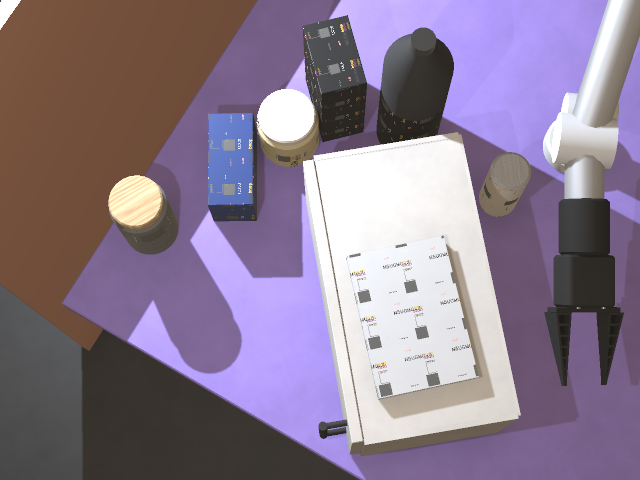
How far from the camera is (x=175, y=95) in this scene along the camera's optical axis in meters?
2.116

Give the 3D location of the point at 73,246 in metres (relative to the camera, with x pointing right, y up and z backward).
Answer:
(-0.436, -0.011, -2.028)

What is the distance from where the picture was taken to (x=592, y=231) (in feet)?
4.352

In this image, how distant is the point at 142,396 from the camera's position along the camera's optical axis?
243.7 cm

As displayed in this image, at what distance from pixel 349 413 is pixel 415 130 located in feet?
1.310

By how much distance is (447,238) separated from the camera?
1.409 m

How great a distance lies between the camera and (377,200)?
1.422 metres

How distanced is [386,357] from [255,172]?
375 millimetres

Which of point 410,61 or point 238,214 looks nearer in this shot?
point 410,61

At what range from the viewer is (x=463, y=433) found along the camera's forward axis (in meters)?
1.442

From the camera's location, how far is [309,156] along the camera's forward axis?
5.322ft

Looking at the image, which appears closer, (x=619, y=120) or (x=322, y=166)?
(x=322, y=166)

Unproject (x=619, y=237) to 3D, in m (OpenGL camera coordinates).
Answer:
(0.419, 0.004, -1.607)

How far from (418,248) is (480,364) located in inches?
6.21

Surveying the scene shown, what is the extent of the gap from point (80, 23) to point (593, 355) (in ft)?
2.755

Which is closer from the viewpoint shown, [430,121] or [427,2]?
[430,121]

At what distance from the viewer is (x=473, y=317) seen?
1.384 meters

